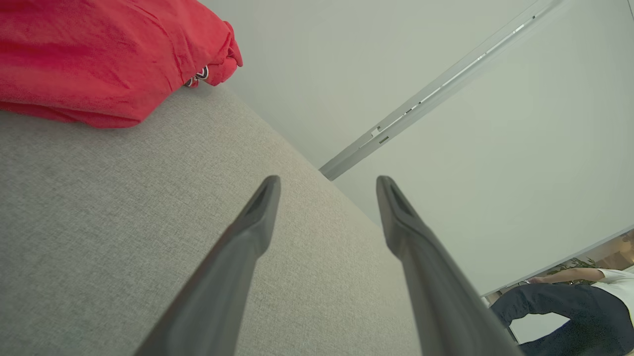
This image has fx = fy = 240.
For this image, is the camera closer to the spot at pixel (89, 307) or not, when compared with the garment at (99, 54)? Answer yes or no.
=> yes
